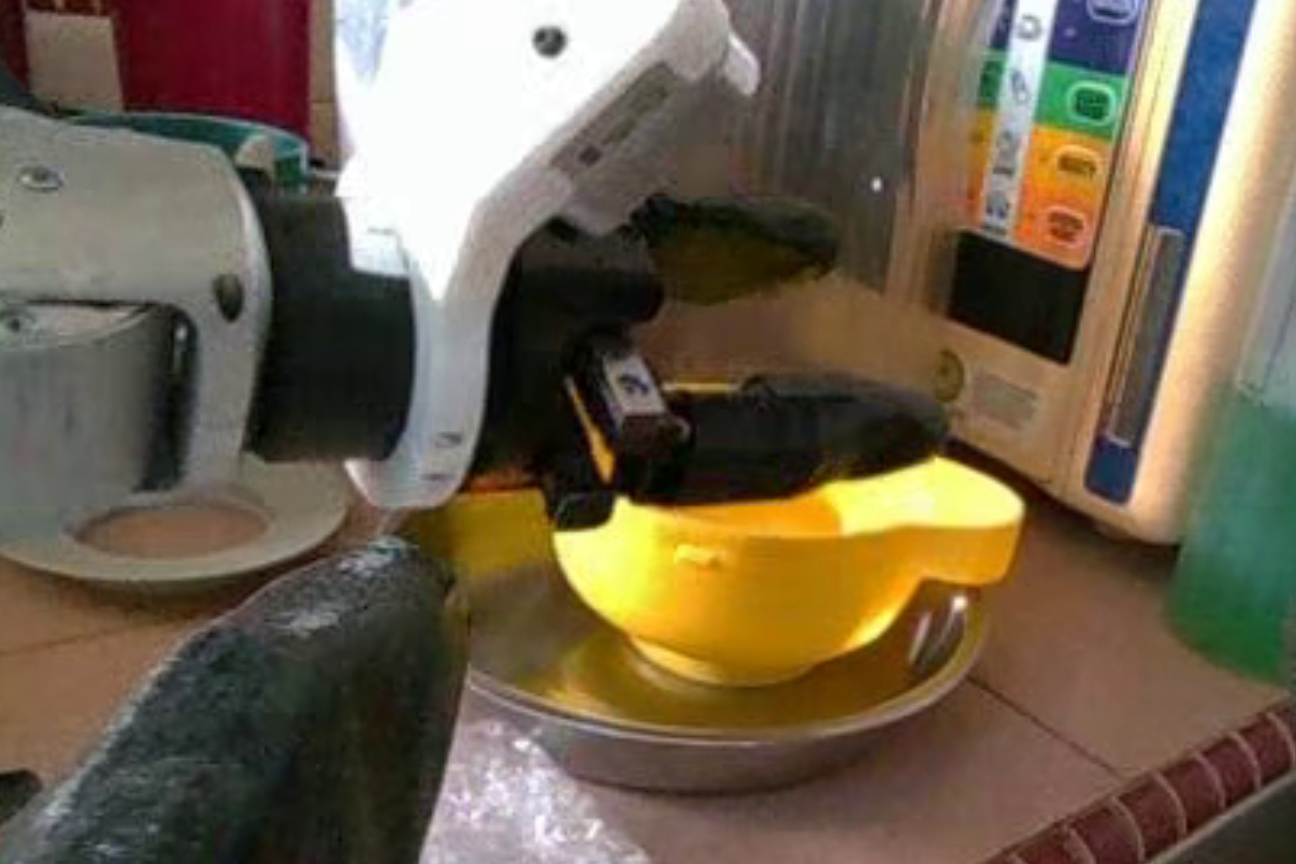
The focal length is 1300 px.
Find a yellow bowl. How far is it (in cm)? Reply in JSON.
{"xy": [775, 556], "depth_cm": 30.4}
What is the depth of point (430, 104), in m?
0.207
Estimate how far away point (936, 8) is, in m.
0.400
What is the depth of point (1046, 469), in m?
0.437
